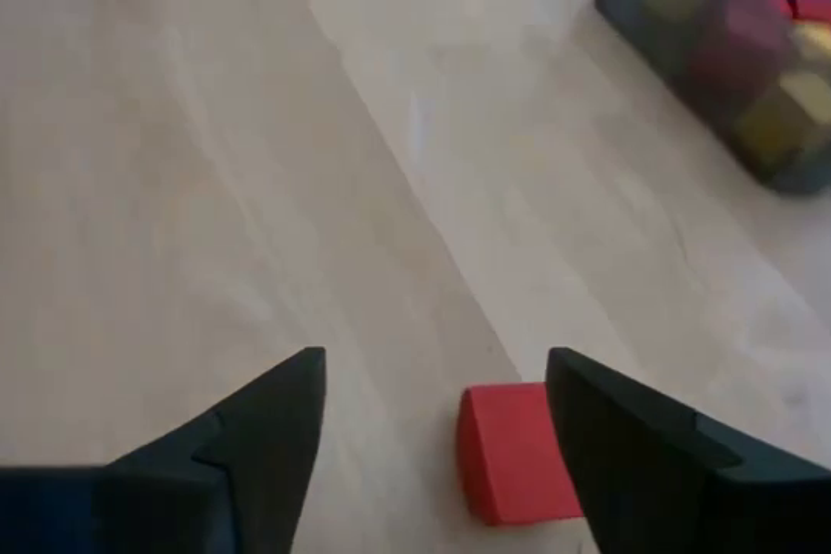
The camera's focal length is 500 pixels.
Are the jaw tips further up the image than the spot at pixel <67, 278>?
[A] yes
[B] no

[B]

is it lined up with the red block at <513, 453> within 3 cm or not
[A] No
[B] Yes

[A]

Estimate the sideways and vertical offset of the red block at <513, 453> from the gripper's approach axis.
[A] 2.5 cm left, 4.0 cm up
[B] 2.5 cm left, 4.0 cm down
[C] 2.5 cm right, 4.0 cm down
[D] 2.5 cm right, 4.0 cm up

[C]

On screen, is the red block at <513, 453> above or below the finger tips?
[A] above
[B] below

[B]

